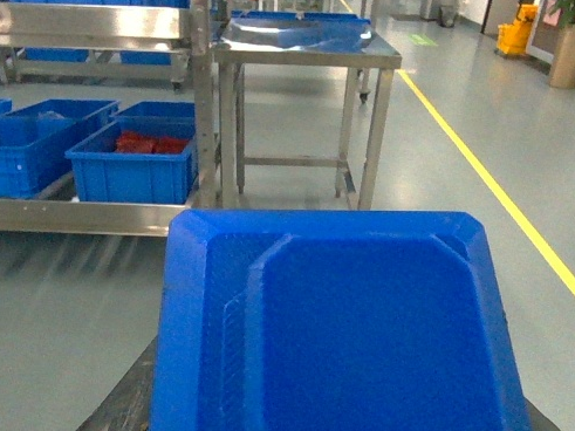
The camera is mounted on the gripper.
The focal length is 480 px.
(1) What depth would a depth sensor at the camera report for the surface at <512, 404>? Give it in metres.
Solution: 0.063
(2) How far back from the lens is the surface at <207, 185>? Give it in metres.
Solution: 1.504
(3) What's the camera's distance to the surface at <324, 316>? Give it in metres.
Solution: 0.063
